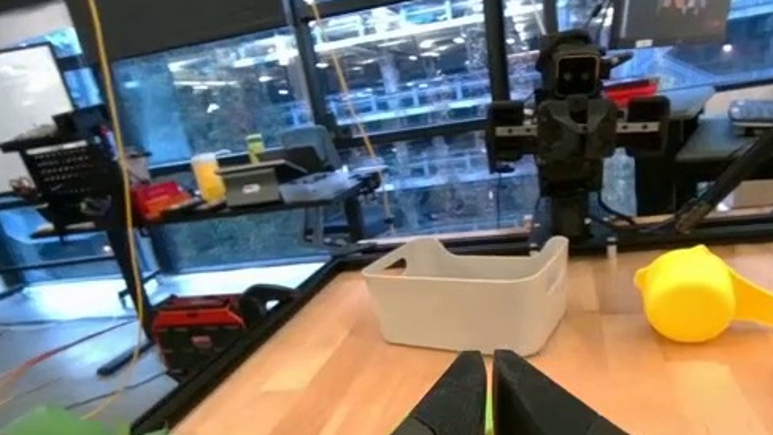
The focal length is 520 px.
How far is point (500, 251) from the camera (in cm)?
75.9
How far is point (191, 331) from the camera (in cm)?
223.8
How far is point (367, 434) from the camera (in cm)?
41.2
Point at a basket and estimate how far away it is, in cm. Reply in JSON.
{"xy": [465, 304], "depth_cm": 48.6}
